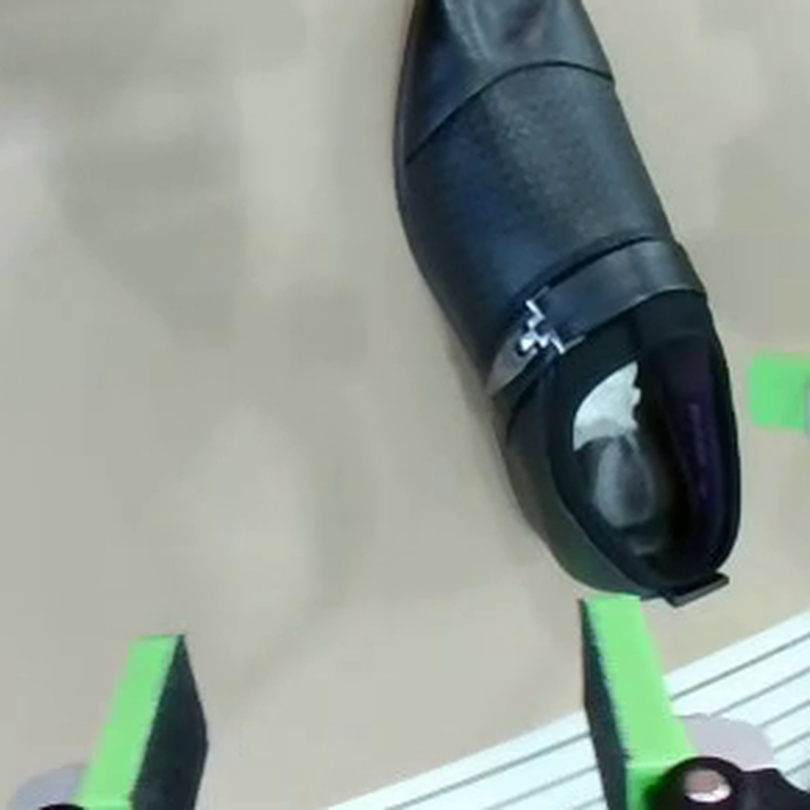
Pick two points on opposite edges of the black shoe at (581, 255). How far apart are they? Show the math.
Real size ≈ 8.9 cm
Opposite edges: (447, 312), (665, 221)
Size in the image = sqrt((665 - 447)^2 + (312 - 221)^2) = 236 px
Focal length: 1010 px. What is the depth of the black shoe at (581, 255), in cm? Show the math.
Distance = focal length * real size / size in the image = 1010 * 8.9 / 236 = 38.1 cm
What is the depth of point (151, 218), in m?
0.38
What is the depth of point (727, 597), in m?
0.49
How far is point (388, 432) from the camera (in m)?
0.42
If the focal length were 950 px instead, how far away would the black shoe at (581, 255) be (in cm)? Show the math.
Distance = focal length * real size / size in the image = 950 * 8.9 / 236 = 35.8 cm
